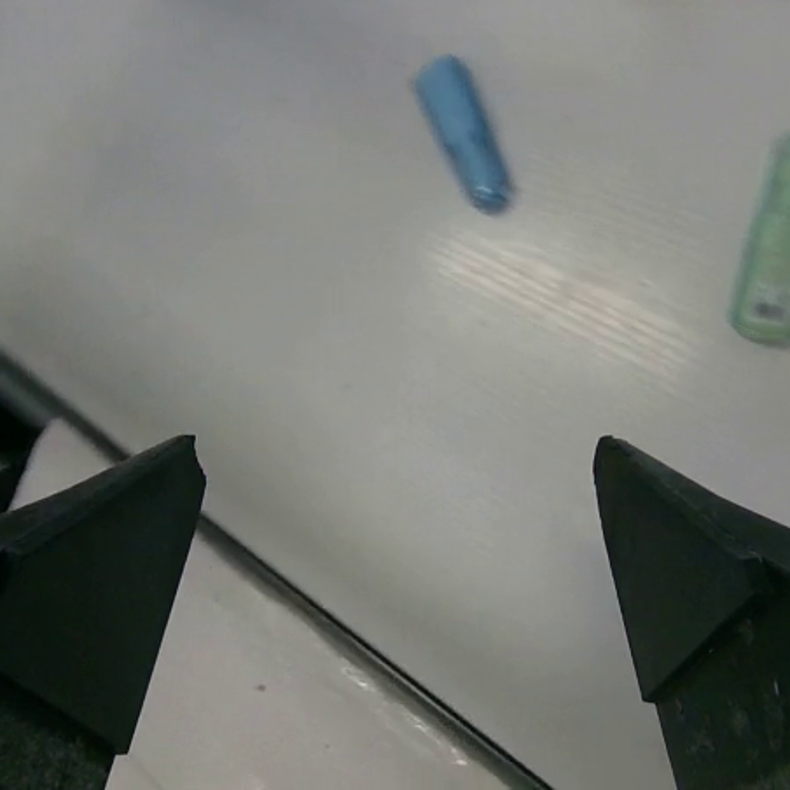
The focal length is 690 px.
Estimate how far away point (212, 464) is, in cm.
40.5
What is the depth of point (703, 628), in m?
0.09
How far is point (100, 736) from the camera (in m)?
0.10
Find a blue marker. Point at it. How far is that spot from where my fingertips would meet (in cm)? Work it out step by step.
Where the fingertips would meet: pixel (395, 454), depth ≈ 14.9 cm
Blue marker: pixel (444, 83), depth ≈ 34.0 cm
Forward = object depth − fingertip depth = 34.0 − 14.9 = 19.1 cm
Right of the fingertips ≈ 1.7 cm
Down from the fingertips ≈ -16.0 cm
Distance = √(forward² + right² + down²) = √(19.1² + 1.7² + (-16.0)²) = 25.0 cm
